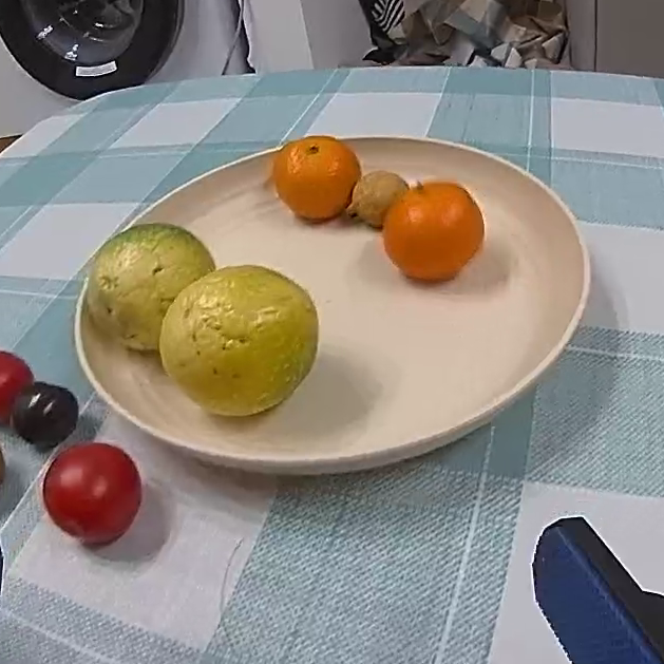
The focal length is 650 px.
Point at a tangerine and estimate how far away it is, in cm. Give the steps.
Position in the image: (434, 228)
Edge pixels: (397, 266), (470, 194)
Size in pixels = sqrt((470 - 397)^2 + (266 - 194)^2) = 103 px
Actual size ≈ 4.0 cm
Distance from the camera = focal length * actual size / size in pixels = 650 * 4.0 / 103 = 25.2 cm
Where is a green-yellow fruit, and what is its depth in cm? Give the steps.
Position in the image: (240, 337)
Edge pixels: (186, 393), (295, 284)
Size in pixels = sqrt((295 - 186)^2 + (393 - 284)^2) = 154 px
Actual size ≈ 4.8 cm
Distance from the camera = focal length * actual size / size in pixels = 650 * 4.8 / 154 = 20.3 cm
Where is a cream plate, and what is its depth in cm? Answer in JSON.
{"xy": [416, 365], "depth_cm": 22.2}
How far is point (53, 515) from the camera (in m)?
0.186
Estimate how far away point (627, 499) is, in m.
0.167
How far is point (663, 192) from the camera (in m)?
0.272
